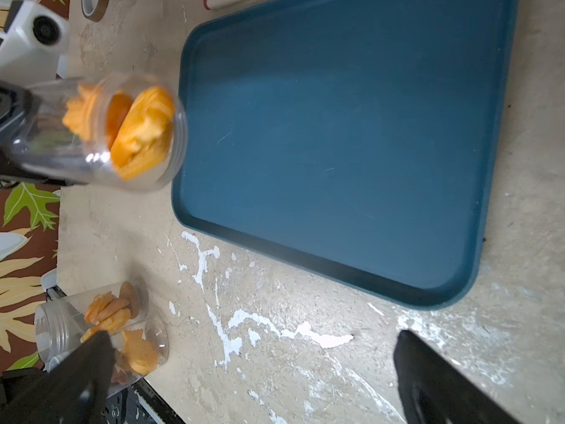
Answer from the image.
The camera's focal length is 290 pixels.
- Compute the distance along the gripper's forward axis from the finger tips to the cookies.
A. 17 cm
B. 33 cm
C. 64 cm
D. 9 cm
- D
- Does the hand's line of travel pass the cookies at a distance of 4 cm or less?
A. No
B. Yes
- A
